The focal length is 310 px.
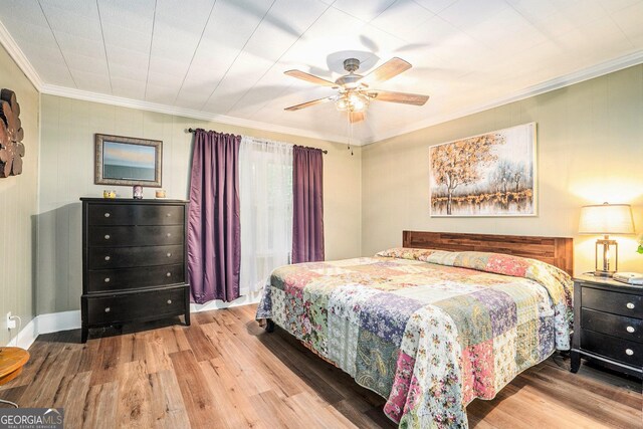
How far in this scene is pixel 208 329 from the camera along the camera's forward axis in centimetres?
339

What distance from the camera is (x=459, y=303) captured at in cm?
190

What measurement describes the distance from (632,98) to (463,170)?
60.6 inches

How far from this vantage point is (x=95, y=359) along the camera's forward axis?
264 cm

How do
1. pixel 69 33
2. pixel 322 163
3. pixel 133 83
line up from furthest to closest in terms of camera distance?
pixel 322 163 > pixel 133 83 > pixel 69 33

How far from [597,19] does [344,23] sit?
1712 mm

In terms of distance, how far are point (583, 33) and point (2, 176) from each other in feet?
14.4

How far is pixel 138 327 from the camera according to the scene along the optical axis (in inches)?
135

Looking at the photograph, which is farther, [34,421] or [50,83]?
[50,83]

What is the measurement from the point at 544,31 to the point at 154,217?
150 inches

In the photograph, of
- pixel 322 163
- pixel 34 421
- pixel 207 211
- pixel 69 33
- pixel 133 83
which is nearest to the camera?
pixel 34 421

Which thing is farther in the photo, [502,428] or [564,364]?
[564,364]

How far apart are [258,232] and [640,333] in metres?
3.88

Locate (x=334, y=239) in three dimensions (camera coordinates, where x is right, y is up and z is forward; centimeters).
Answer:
(21, -42, 516)

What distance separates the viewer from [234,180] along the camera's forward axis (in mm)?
4176

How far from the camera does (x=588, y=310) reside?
7.80ft

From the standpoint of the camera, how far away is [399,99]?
2662 mm

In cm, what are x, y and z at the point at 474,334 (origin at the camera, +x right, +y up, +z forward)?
(90, -70, 181)

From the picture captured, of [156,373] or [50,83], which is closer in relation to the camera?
[156,373]

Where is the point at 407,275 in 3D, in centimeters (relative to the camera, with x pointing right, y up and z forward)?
(78, -55, 279)

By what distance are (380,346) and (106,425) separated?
1.67m

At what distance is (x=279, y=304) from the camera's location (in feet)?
9.86

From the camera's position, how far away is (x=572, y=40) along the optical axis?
2336 millimetres
